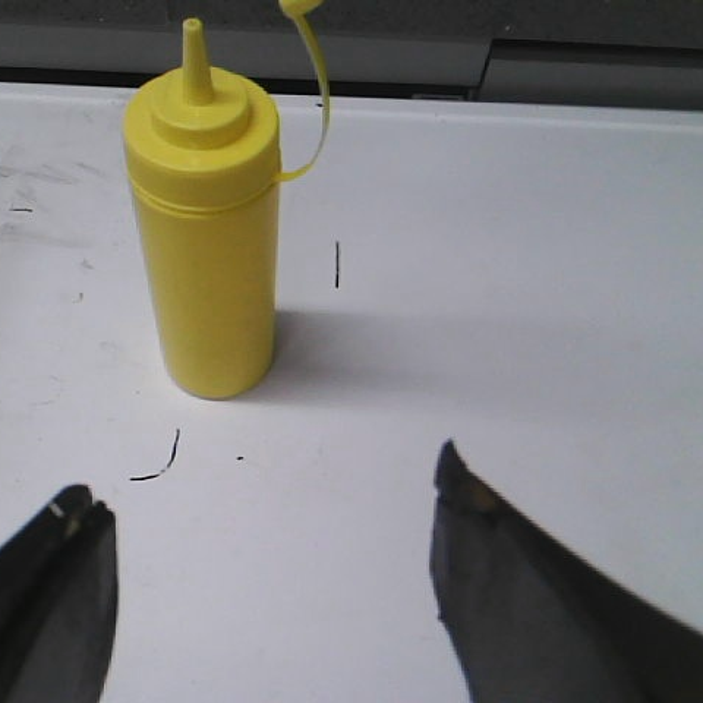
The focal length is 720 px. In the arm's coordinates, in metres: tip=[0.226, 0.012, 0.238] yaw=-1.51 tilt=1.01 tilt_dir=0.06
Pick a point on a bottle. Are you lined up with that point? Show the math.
Bottle: pixel (198, 125)
Going straight down, the gripper lands: below the image
Offset right in the image ≈ -0.024 m
Offset up in the image ≈ 0.171 m
Image right, in the arm's axes = (cos(yaw), sin(yaw)) = (cos(-1.51), sin(-1.51)) = (0.061, -0.998)
Image up, in the arm's axes = (-sin(yaw), cos(yaw)) = (0.998, 0.061)
Move = offset right × image right + offset up × image up = -0.024 × (0.061, -0.998) + 0.171 × (0.998, 0.061) = (0.169, 0.034) m
New position = tip + move = (0.226, 0.012) + (0.169, 0.034) = (0.395, 0.046) m
Distance to move = √(0.169² + 0.034²) = 0.172 m
Lined up (within 0.02 m)? 0.172 ≥ 0.02, so no
